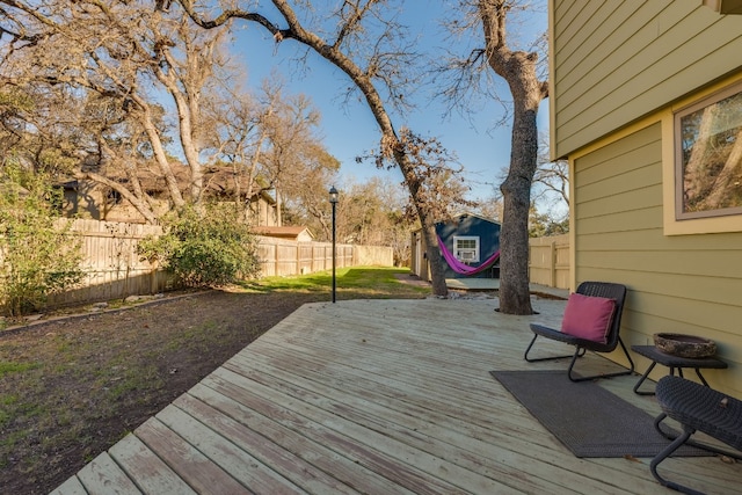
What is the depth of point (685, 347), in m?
1.914
